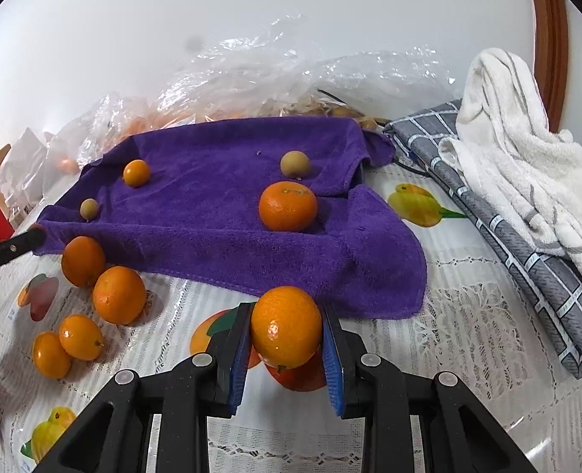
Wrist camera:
the spot at x=205, y=44 camera distance ... 33 cm.
the spot at x=466, y=297 distance from lens ... 14 cm.
the spot at x=267, y=45 z distance from camera ... 29 cm.
